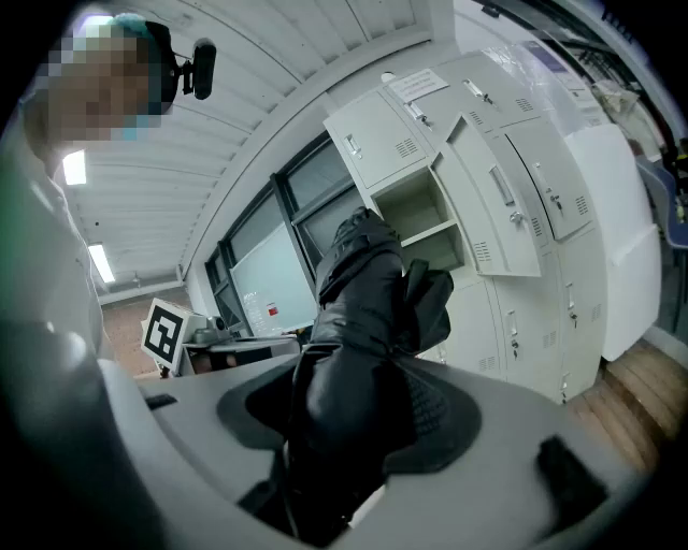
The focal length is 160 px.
Give me the depth of the surface at [339, 168]. Report lengths in centimetres. No need to be exact.

Around 151cm

is the camera less than 300cm away from the surface at [307, 144]
Write 1 for yes and 0 for no.

1

What's the distance from my viewpoint to the open locker @ [424, 219]? Report lengths in centimetres. No need to be exact.

Around 87cm

How far is the surface at [296, 138] from me, looking through this camera? Report lengths in centimetres. No need to be exact.

Around 139cm

I want to know how far the surface at [238, 192] is from the camera. Report lengths in centimetres. No need to be exact.

Around 182cm

whether the surface at [205, 242] is farther from the viewer than the surface at [315, 242]
Write 1 for yes and 0 for no.

1

For this image, is the surface at [443, 214] less than 200cm away from the camera? Write 1 for yes and 0 for no.

1

